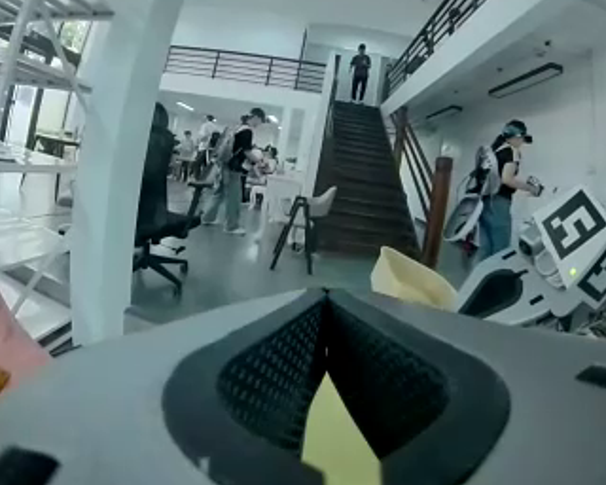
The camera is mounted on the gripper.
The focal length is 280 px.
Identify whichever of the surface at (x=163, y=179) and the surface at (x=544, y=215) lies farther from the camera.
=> The surface at (x=163, y=179).
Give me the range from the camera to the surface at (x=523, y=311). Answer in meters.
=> 0.24 m.
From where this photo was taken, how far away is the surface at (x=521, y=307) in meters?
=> 0.24 m.
